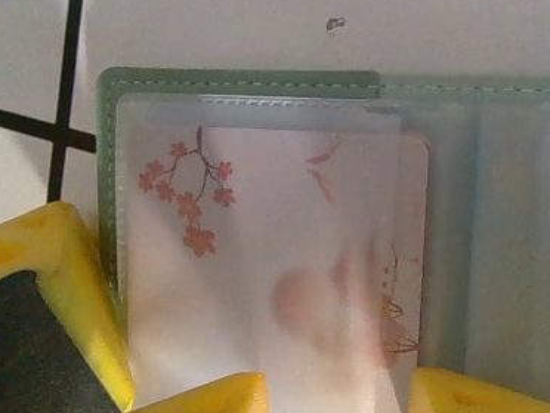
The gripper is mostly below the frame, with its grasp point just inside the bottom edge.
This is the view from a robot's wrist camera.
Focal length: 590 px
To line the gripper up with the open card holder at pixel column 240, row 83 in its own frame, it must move 4 centimetres up.
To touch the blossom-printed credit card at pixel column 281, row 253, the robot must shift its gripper 1 centimetre left, 1 centimetre up and 2 centimetres forward.
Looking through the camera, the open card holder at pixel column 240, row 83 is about 11 centimetres away.
